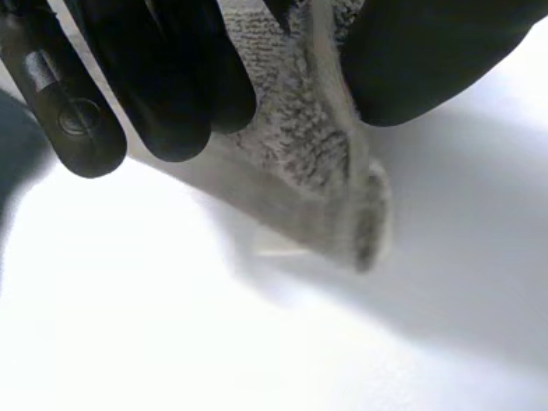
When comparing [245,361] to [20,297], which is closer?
[245,361]

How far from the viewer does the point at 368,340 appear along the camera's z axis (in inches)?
8.12

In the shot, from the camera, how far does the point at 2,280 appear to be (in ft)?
0.870

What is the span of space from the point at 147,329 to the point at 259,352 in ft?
0.159

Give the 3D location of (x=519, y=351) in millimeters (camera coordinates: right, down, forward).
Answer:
(81, 48, 191)

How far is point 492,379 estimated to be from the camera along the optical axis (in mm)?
191

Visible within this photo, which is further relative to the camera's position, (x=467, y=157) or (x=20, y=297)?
(x=20, y=297)

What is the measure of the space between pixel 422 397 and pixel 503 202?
0.075 m

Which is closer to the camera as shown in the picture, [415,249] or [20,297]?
[415,249]

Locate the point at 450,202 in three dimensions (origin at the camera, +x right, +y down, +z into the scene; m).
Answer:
(0.066, -0.002, 0.211)

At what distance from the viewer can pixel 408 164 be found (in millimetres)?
219

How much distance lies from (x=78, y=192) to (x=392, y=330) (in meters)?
0.157

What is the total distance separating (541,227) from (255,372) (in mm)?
116

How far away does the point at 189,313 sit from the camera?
0.224 meters

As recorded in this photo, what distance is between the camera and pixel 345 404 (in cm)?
20.2

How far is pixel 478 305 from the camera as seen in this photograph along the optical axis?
19.9cm

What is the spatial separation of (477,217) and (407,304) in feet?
0.134

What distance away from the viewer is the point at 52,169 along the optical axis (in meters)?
0.275

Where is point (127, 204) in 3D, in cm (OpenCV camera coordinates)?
(-6.7, 0.0, 24.9)

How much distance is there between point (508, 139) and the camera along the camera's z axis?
0.210 m

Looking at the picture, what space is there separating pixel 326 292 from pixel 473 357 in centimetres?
5.5
